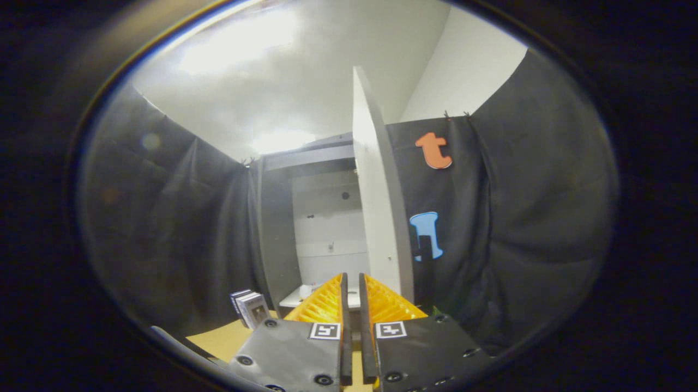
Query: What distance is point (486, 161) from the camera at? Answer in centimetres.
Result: 78.4 centimetres
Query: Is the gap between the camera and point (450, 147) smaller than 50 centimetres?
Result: No
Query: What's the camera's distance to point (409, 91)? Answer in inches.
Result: 68.6 inches
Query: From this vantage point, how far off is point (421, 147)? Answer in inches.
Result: 36.5 inches
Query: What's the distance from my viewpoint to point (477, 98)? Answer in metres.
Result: 0.755 metres
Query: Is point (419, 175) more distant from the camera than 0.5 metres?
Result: Yes
